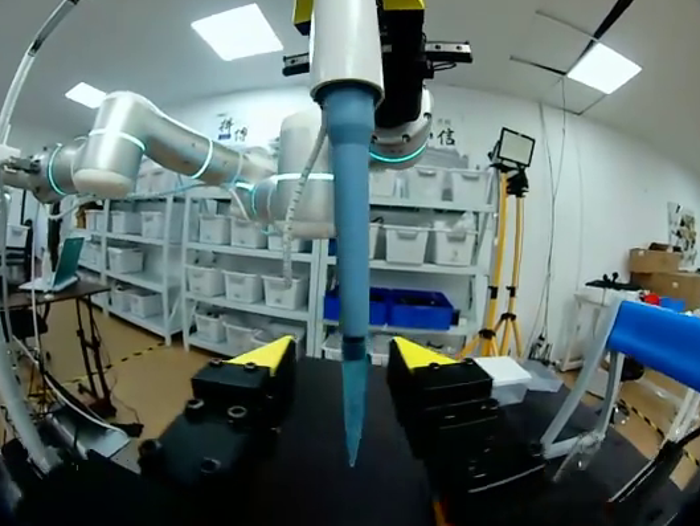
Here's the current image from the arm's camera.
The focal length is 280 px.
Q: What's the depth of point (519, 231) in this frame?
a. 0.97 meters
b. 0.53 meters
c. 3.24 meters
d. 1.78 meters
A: d. 1.78 meters
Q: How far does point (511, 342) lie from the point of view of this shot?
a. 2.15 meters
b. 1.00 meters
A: a. 2.15 meters
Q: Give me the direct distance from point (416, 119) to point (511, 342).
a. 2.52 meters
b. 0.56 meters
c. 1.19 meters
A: a. 2.52 meters
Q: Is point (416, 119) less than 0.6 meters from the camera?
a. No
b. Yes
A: b. Yes
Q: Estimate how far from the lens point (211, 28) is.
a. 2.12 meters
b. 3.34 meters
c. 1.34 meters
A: c. 1.34 meters
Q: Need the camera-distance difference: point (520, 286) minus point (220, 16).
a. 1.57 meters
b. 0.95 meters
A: b. 0.95 meters
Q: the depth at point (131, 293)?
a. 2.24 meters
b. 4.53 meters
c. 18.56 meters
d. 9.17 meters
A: a. 2.24 meters
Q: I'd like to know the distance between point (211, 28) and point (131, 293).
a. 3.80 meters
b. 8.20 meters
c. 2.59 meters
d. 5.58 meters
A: c. 2.59 meters
